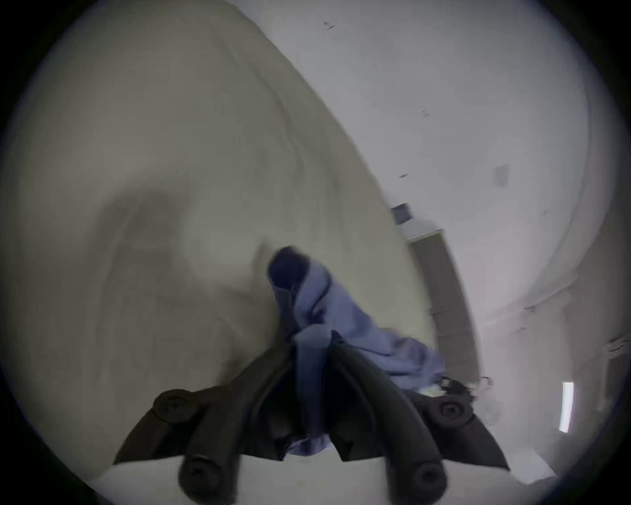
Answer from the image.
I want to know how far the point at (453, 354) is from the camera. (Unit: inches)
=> 31 in.
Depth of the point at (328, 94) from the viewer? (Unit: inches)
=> That's 28 in.
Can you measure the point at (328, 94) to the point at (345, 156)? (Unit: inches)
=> About 19 in, straight-line.
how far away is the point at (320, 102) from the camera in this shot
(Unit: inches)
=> I'd estimate 27 in.
